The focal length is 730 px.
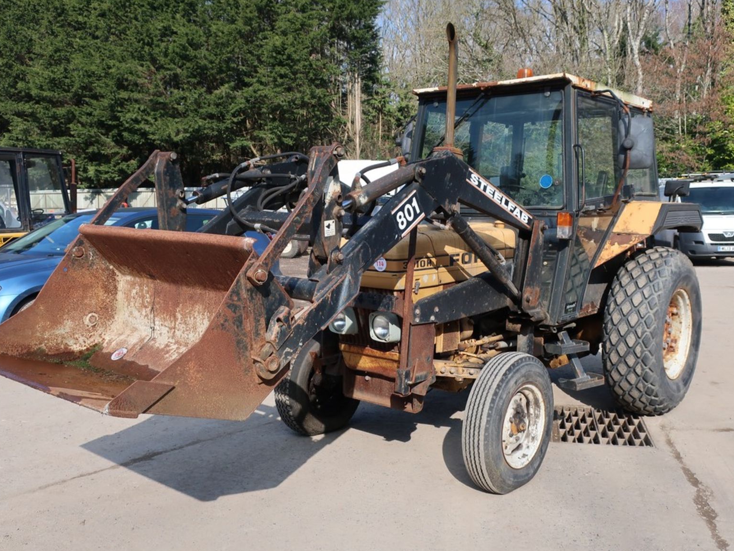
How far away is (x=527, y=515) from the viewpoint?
4.07m

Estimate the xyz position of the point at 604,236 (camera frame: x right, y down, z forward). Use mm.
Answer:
(1722, -283, 5229)

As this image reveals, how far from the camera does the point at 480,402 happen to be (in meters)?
4.10

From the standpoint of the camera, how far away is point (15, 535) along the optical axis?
4.00 metres

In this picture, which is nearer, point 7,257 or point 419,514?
point 419,514

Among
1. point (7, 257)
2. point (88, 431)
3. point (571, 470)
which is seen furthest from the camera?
point (7, 257)

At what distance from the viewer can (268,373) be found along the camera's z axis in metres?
3.37

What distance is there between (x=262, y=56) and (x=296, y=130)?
2.74 meters

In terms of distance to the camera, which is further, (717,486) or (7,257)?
(7,257)

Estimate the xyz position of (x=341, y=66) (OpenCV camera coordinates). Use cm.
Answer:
(-92, -771, 2685)

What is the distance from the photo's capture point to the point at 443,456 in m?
4.95

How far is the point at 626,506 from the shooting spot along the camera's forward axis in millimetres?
4174

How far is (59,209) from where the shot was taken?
11.2 meters

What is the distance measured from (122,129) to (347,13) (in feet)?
29.6

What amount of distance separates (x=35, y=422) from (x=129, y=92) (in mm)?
21907

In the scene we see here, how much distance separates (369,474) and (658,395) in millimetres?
2260

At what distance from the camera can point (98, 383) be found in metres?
3.84

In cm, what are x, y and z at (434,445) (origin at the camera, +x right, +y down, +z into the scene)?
(49, 122, 518)

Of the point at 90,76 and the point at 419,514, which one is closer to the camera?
the point at 419,514

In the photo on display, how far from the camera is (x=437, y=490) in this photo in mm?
4416

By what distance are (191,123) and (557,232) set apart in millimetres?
21912

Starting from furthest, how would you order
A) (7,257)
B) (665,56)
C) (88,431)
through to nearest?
1. (665,56)
2. (7,257)
3. (88,431)

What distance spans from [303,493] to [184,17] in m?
24.8
